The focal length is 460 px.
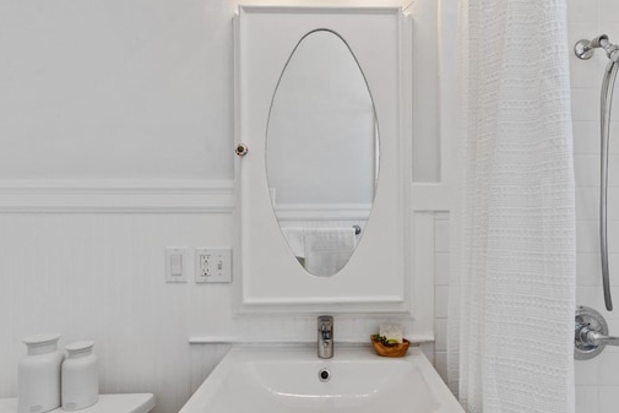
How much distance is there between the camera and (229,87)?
4.89ft

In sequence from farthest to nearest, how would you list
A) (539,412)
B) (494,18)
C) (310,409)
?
1. (310,409)
2. (494,18)
3. (539,412)

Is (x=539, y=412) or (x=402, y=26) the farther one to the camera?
(x=402, y=26)

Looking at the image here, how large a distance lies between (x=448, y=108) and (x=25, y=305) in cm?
147

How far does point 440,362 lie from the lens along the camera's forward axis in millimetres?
1412

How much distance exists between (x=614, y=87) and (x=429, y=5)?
0.63m

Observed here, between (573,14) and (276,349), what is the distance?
4.59 feet

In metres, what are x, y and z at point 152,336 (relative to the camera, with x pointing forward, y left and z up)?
(1.47, 0.50, -0.41)

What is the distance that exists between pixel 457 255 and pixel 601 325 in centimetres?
54

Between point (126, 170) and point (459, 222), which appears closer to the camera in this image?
point (459, 222)

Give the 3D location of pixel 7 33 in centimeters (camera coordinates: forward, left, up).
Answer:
(152, 94, 54)

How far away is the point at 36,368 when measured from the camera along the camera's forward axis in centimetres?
127

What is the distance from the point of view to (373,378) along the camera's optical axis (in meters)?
1.31

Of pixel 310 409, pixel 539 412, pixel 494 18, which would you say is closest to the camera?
pixel 539 412

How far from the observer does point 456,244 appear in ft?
3.97

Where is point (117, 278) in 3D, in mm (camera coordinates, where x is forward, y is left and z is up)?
(1480, 605, -230)

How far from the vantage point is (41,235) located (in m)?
1.49

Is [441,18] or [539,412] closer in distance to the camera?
[539,412]

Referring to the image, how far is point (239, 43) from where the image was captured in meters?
1.45

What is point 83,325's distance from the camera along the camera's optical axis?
1479 millimetres

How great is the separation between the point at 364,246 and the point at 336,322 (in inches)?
10.3

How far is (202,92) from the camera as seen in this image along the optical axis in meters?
1.49

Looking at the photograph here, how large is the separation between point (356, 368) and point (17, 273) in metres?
1.09
